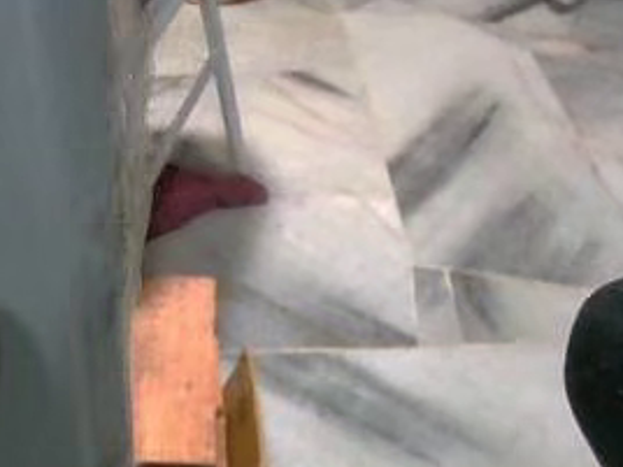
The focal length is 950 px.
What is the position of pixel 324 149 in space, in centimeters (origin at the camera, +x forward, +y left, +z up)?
(127.1, -1.4, 11.0)

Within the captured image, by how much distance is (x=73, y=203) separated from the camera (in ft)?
0.352

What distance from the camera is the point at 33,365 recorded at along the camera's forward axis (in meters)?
0.121

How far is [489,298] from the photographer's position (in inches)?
43.64

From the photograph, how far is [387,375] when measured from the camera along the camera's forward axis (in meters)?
1.011

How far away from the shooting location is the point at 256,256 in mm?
1106

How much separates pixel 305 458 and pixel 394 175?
1.473 feet

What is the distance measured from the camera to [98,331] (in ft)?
0.402

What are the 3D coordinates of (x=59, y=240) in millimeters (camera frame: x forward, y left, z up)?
(110, 30, -1)

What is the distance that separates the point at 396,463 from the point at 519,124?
23.99 inches

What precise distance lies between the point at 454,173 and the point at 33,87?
1.192 m

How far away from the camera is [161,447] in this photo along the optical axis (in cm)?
71.8

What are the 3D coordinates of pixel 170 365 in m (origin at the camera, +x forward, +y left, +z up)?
(0.771, 0.117, -0.109)

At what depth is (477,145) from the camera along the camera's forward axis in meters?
1.324

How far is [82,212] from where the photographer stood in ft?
0.356
